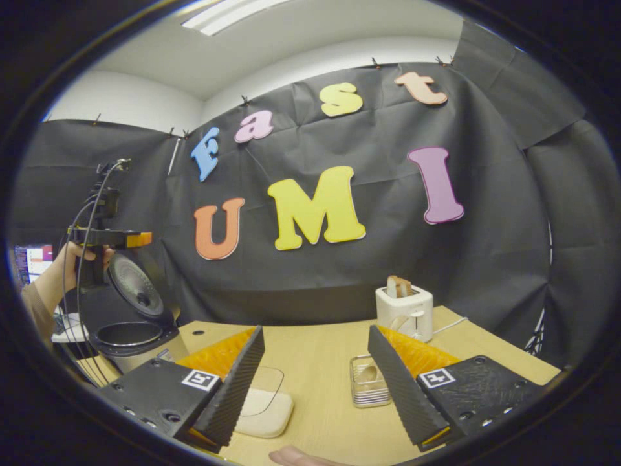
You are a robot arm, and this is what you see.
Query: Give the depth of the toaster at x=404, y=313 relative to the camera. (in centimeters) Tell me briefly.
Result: The camera sees the toaster at x=404, y=313 at a depth of 43.5 centimeters.
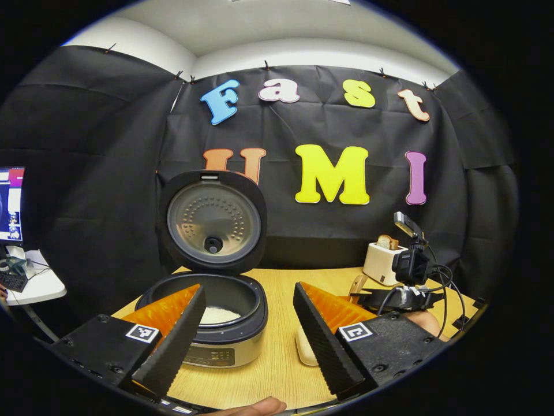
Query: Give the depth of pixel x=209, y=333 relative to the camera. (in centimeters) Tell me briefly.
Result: The camera sees pixel x=209, y=333 at a depth of 16.6 centimeters.
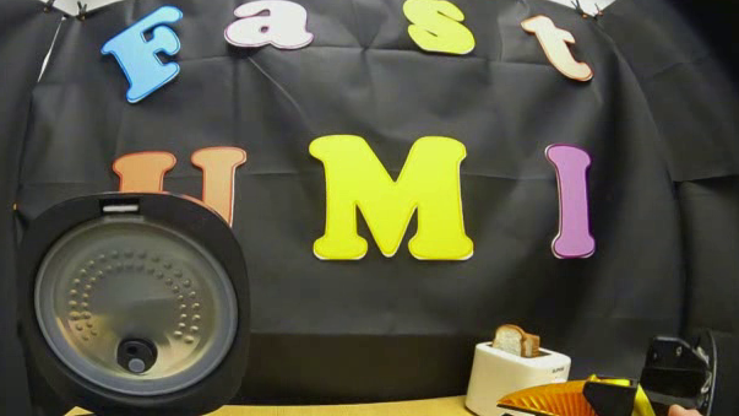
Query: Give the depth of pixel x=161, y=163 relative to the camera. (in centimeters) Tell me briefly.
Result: The camera sees pixel x=161, y=163 at a depth of 77.7 centimeters.
